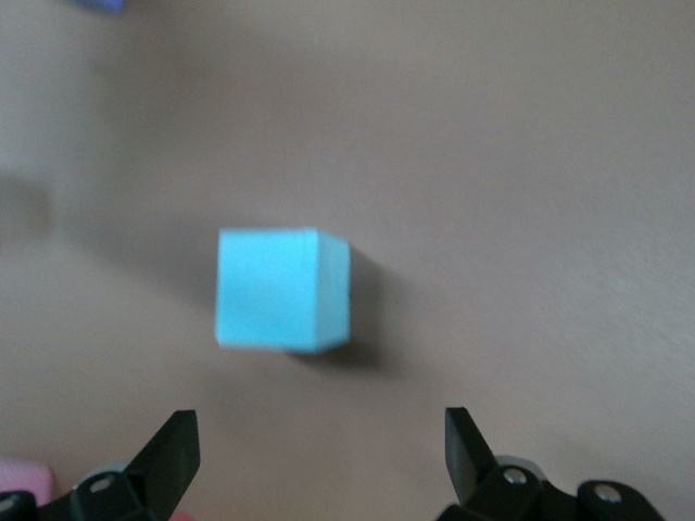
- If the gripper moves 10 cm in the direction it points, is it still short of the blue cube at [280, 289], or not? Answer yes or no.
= no
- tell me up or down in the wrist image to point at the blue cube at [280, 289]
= up
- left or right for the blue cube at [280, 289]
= left
